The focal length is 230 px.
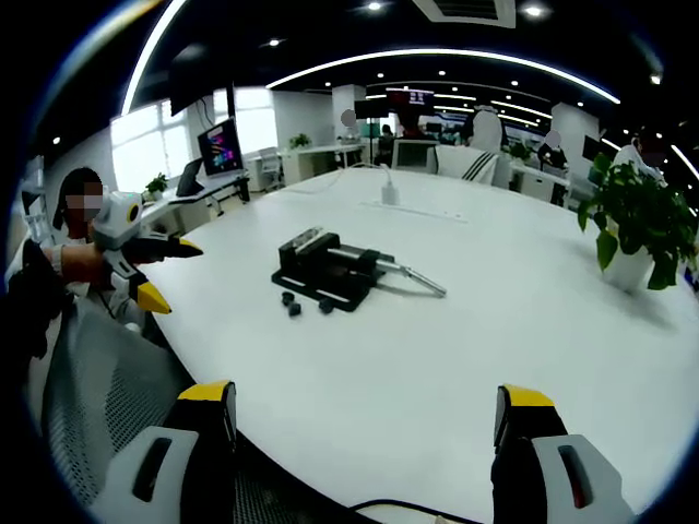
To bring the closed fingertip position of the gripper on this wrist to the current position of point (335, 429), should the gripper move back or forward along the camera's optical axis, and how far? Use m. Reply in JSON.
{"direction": "forward", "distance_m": 0.035}

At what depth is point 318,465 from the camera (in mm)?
133

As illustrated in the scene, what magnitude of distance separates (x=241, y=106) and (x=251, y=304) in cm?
480.6

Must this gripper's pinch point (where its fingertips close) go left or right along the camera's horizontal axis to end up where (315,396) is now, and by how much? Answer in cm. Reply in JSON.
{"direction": "left", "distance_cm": 4.5}

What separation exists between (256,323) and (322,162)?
4106 mm

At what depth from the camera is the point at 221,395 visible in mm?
79

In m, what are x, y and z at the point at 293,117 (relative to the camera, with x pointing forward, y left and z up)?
(4.015, 1.462, 3.470)

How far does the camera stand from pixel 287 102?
376.7cm

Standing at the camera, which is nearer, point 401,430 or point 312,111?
point 401,430

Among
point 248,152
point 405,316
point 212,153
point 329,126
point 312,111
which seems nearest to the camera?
point 405,316

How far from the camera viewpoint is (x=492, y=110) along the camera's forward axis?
5.624 ft

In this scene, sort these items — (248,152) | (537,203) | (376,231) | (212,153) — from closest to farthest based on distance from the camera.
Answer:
(376,231) < (537,203) < (212,153) < (248,152)

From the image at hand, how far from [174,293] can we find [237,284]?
14.9cm

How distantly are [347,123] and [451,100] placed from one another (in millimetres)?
2752

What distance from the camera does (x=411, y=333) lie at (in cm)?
24.5

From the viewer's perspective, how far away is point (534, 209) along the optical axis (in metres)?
0.62

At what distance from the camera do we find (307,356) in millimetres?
226

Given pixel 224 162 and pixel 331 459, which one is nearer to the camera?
pixel 331 459

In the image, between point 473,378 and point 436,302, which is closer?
point 473,378

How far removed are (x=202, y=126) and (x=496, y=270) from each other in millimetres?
4794

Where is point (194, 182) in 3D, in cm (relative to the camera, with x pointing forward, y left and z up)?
(64.7, 61.5, 34.9)

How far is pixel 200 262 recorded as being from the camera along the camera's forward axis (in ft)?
1.36

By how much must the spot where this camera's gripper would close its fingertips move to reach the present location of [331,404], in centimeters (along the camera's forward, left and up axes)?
(5.5, 2.9, -5.1)

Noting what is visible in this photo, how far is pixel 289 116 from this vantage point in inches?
155.49

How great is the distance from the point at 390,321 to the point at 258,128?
4.89m

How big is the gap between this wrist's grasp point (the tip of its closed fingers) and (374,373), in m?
0.09

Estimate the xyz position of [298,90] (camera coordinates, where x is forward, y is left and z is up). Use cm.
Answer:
(386.3, 140.7, 425.5)
